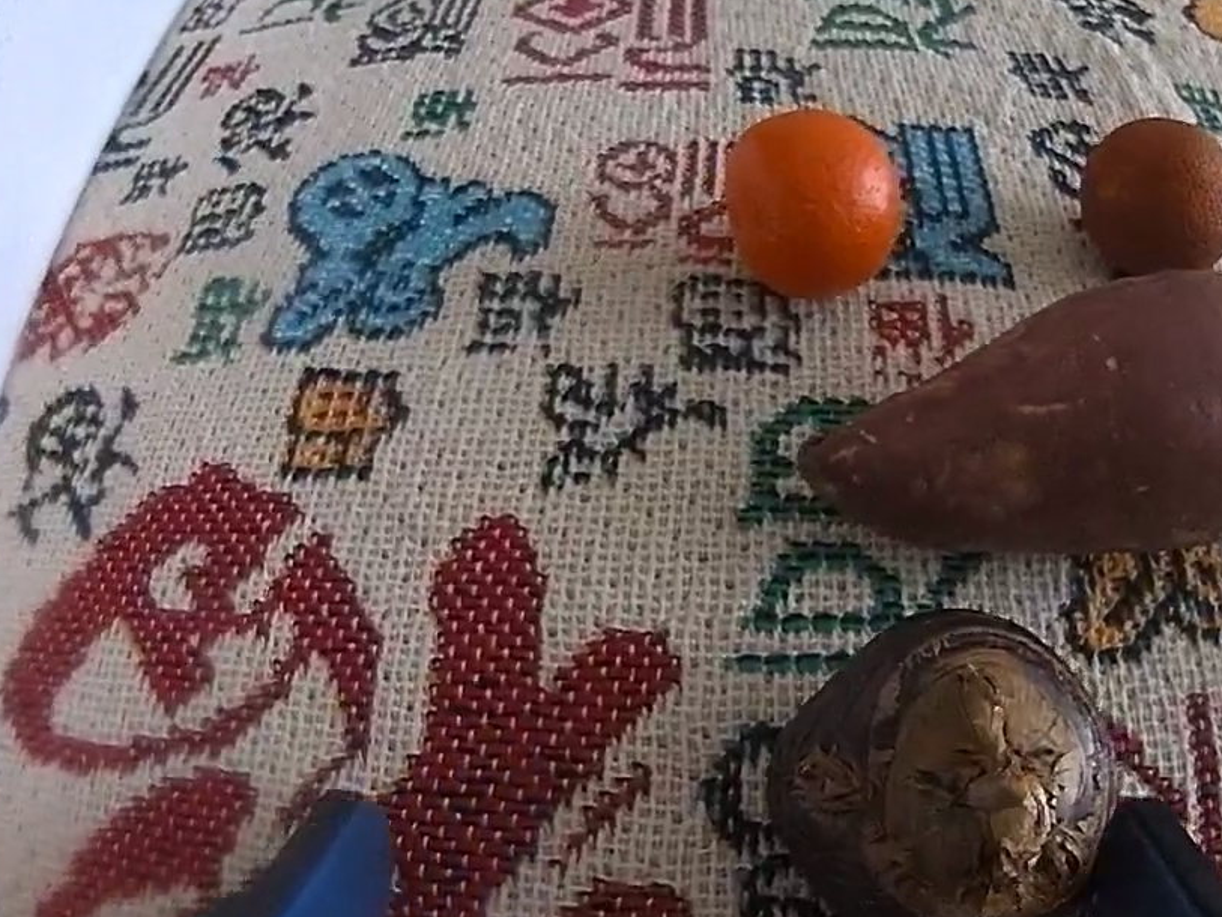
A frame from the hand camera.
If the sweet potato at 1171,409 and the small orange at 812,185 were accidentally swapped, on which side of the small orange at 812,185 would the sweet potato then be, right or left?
Left.

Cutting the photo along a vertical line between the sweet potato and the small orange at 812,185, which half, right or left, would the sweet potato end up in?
Right.

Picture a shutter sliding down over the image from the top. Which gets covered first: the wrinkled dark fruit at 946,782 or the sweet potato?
The sweet potato.

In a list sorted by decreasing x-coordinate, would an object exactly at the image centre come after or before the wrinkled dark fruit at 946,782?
After.

